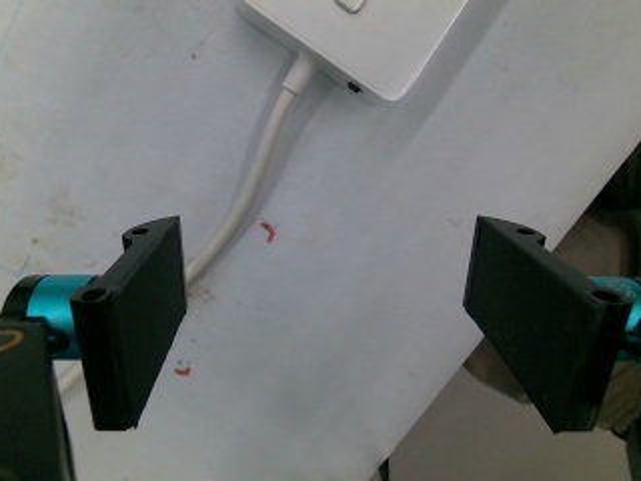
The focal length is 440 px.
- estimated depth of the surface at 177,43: 0.199 meters
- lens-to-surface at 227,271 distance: 0.233 meters
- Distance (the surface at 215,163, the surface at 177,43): 0.058 meters
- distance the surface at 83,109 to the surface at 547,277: 0.207 meters
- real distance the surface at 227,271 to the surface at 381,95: 0.119 meters
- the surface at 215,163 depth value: 0.216 meters
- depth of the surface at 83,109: 0.200 meters
